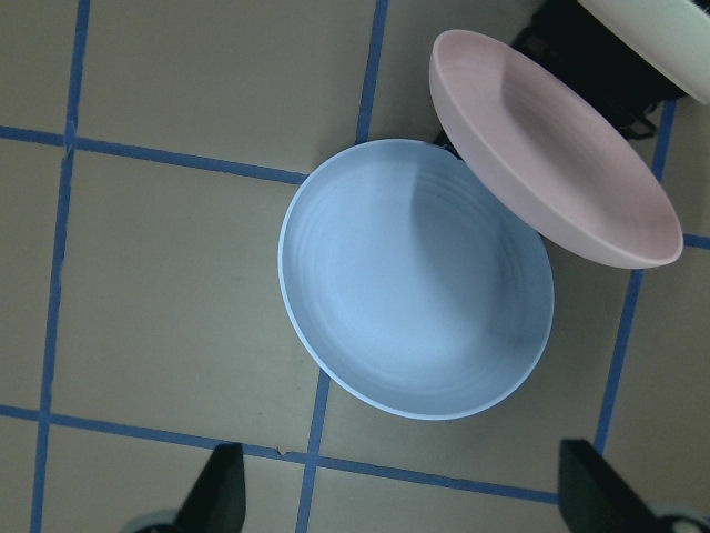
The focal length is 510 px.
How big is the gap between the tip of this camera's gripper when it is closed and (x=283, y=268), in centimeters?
19.2

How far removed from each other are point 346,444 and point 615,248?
0.287 m

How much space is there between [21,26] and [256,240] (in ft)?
0.841

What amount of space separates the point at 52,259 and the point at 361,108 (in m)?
0.289

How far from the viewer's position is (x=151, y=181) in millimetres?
426

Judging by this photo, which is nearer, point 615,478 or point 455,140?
point 615,478

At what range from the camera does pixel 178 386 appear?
1.460 feet

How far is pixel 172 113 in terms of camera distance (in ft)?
1.378

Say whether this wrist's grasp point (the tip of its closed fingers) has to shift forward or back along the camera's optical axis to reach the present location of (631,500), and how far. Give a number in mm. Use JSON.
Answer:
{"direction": "back", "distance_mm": 48}

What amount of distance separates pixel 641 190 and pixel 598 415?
0.197 meters

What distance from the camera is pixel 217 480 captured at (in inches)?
4.91

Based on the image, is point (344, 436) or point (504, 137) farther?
point (344, 436)

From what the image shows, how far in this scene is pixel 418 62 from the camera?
1.350ft

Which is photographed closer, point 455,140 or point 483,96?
point 455,140

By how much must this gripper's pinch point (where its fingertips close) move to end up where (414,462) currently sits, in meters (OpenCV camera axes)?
(0.037, 0.112, 0.289)

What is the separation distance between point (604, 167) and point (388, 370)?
21.8 centimetres

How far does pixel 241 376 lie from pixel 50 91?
28.3cm

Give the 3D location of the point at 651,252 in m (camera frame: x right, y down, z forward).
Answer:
(0.175, -0.010, 0.306)

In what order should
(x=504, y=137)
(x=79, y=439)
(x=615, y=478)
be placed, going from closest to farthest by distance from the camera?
(x=615, y=478), (x=504, y=137), (x=79, y=439)

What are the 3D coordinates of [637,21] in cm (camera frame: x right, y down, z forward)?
(13.7, -12.1, 25.1)

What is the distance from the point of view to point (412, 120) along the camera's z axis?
417 mm

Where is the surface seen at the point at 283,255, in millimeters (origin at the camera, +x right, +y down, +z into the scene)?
(-49, -8, 335)

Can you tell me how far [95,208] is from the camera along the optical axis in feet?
1.410

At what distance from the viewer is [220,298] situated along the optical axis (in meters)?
0.436

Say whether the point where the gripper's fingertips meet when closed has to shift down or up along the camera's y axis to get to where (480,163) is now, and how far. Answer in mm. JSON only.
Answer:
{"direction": "up", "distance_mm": 112}

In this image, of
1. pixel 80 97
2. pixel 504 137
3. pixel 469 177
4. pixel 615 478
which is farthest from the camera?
pixel 80 97

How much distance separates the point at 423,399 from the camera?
347 millimetres
